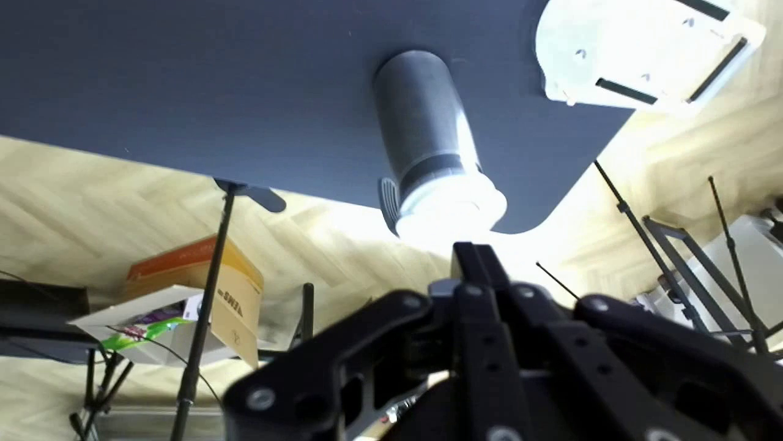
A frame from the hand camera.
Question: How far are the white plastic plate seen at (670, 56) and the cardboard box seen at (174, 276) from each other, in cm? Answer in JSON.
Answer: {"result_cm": 157.3}

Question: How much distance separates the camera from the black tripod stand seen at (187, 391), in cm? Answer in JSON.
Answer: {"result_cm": 93.8}

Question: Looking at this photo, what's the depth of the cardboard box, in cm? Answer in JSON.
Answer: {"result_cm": 158.5}

